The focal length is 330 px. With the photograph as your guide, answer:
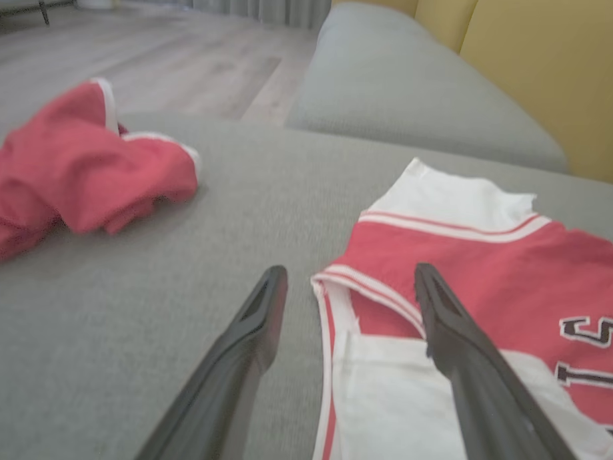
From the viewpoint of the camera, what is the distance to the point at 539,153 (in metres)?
0.564

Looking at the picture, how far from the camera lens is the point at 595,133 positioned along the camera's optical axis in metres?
0.571

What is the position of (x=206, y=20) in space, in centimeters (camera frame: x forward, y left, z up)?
(296.2, 84.9, 179.7)

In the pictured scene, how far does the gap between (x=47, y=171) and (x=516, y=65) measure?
1.127m

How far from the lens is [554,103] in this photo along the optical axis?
2.300 feet

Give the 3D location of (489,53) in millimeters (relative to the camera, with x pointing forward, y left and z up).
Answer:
(1075, -635, 618)

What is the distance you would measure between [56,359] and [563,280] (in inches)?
12.53

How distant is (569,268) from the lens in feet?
0.732

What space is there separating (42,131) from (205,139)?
0.524 ft

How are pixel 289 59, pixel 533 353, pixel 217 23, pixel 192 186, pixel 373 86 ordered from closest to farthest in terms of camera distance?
1. pixel 533 353
2. pixel 192 186
3. pixel 373 86
4. pixel 289 59
5. pixel 217 23

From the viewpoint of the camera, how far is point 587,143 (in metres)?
0.586

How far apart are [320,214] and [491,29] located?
49.80 inches

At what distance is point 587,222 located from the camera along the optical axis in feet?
0.950

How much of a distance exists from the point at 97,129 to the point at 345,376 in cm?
24.6

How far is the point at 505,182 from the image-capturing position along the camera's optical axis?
13.71 inches

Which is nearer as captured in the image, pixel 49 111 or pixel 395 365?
pixel 395 365

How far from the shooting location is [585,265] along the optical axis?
0.226m

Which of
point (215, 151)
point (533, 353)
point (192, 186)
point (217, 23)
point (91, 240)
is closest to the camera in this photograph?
point (533, 353)

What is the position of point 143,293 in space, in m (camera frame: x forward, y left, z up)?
(0.202, 0.095, -0.038)

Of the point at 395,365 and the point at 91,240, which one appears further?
the point at 91,240

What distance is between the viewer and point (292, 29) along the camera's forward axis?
314.0 centimetres

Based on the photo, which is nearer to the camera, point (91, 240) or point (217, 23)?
point (91, 240)

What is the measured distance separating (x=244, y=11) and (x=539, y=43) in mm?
3231
